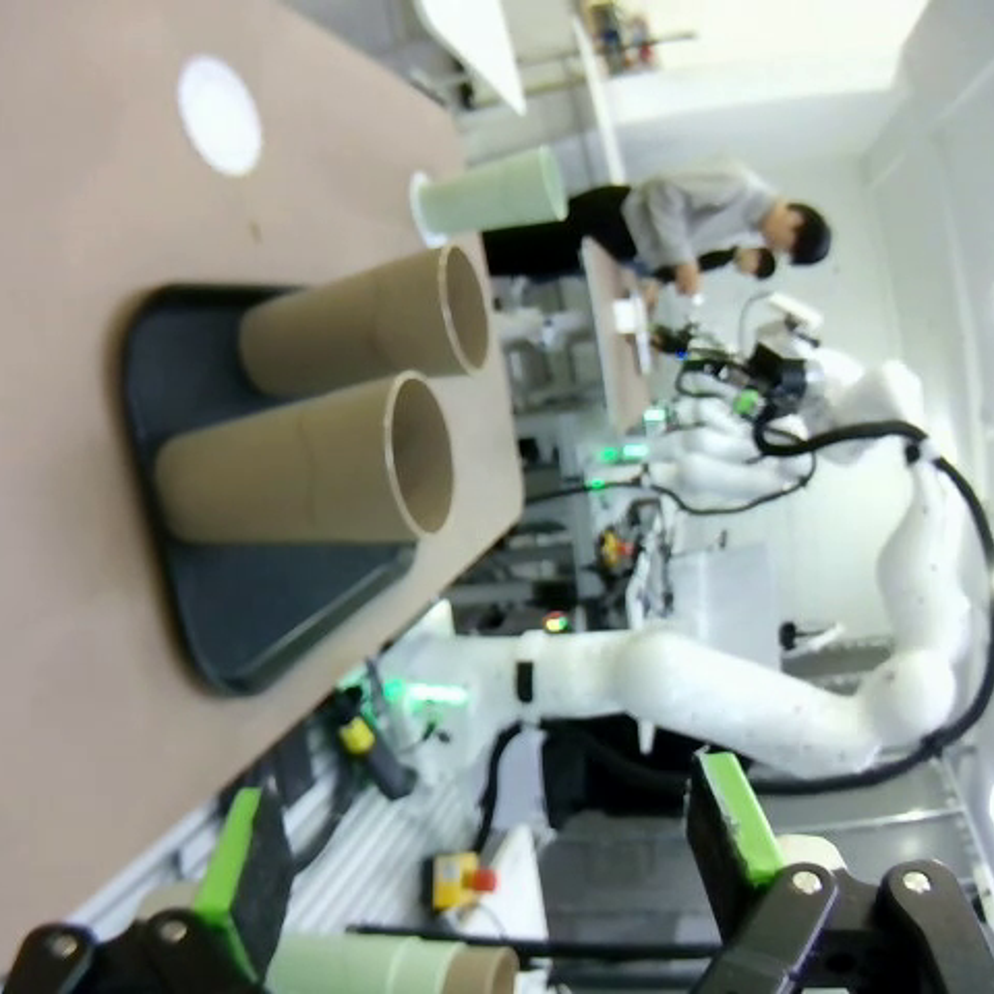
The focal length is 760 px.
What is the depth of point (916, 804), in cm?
340.2
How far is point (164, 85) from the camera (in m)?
0.436
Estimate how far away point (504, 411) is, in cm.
105.9
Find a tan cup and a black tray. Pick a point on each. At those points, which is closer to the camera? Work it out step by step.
Tan cup: at (411, 311), depth ≈ 43.6 cm
Black tray: at (253, 605), depth ≈ 49.5 cm
Comparison: 43.6 < 49.5
Answer: tan cup
